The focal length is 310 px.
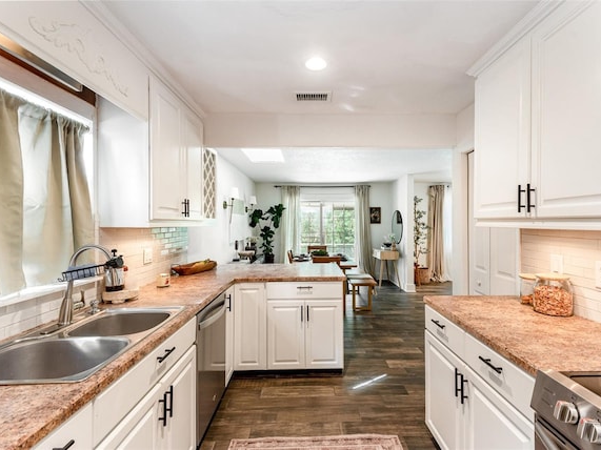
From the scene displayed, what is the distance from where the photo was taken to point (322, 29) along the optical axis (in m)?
1.66

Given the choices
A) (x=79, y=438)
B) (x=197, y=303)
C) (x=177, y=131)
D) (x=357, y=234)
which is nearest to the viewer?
(x=79, y=438)

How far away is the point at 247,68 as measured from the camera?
6.97ft

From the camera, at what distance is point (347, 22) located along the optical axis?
1590mm

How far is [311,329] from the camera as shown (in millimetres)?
2727

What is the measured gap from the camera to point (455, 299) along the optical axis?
71.7 inches

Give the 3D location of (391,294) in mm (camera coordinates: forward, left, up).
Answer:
(5959, -1763, -1357)

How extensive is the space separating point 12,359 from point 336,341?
2126mm

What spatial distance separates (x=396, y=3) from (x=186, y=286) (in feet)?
7.22

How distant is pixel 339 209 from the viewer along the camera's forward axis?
7.94 m

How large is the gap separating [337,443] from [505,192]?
176cm

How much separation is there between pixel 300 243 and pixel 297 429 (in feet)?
19.4

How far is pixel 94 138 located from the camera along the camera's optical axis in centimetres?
195

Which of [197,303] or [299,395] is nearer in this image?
[197,303]

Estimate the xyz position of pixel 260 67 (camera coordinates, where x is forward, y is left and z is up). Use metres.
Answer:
(2.10, 0.26, 1.05)

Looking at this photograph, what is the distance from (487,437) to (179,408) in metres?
1.40

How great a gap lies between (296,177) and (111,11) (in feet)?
17.2

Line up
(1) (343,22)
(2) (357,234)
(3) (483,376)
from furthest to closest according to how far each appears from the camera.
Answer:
(2) (357,234)
(1) (343,22)
(3) (483,376)

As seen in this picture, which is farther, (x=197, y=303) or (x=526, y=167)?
(x=197, y=303)

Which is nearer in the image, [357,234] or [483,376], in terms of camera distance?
[483,376]

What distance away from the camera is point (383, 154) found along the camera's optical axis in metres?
4.43

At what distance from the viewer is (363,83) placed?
229 cm

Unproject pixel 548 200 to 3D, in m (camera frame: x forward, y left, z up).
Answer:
(1.33, -1.10, 0.11)
